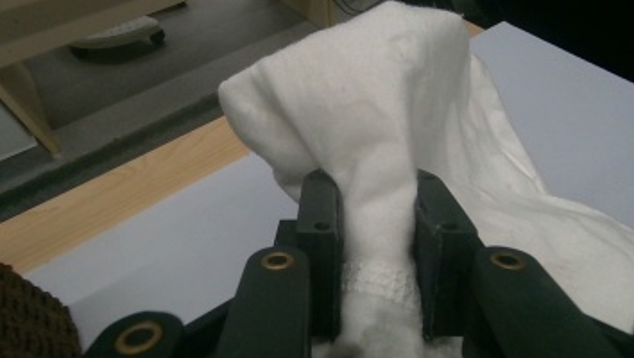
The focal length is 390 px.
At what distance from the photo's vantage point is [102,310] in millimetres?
307

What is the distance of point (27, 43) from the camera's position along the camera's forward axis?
3.644 ft

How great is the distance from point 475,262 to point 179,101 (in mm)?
1508

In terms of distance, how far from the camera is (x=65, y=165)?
4.213 feet

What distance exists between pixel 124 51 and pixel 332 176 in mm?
1875

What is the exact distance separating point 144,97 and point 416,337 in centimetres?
158.3

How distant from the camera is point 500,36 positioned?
49.6 centimetres

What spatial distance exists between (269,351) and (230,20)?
192.7 centimetres

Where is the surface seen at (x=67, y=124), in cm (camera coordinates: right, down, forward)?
(-90.2, -19.8, 141.4)

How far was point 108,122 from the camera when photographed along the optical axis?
140.2 cm

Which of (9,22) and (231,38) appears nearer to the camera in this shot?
(9,22)

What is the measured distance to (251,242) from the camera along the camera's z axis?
334 mm

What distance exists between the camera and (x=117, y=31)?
158.4 cm

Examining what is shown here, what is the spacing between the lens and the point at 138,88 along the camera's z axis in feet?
4.96

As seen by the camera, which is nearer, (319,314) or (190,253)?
(319,314)

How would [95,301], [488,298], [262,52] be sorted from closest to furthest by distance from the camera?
1. [488,298]
2. [95,301]
3. [262,52]

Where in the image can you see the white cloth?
[378, 113]

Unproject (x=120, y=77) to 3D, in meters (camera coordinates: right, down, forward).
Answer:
(-0.786, -0.406, 1.565)
